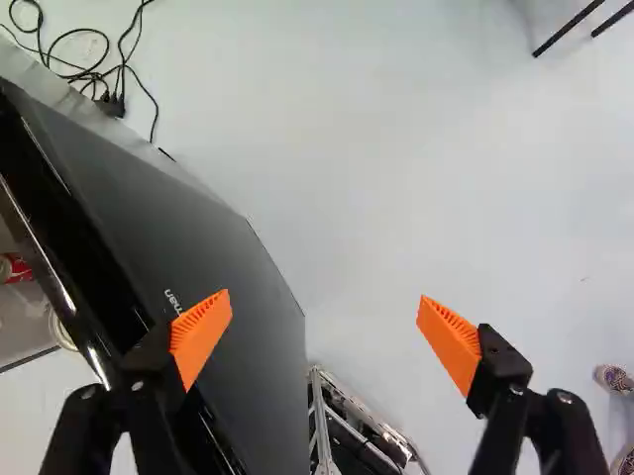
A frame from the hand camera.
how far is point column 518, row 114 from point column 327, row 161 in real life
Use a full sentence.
The direct distance between point column 327, row 161 and point column 518, row 114 works out to 37.4 inches.

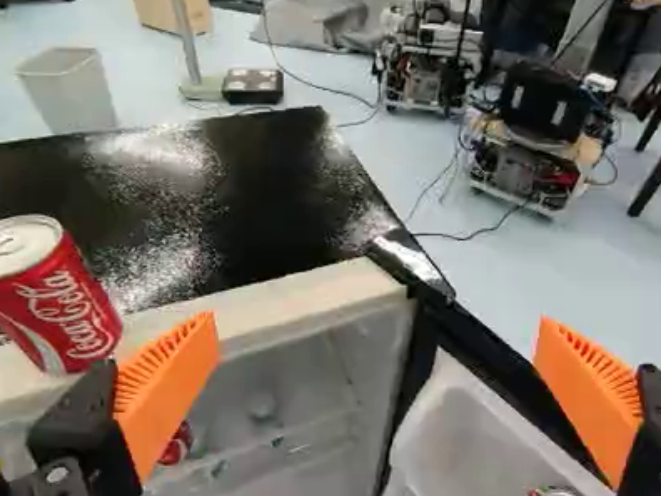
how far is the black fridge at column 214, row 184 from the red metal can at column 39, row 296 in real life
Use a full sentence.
The direct distance between the red metal can at column 39, row 296 and the black fridge at column 214, row 184 works out to 9.4 inches.

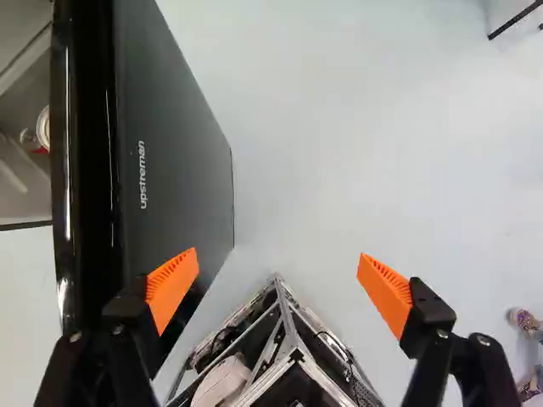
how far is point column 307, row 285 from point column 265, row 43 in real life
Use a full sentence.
The direct distance between point column 265, row 43 and point column 307, row 285 works out to 46.7 inches.

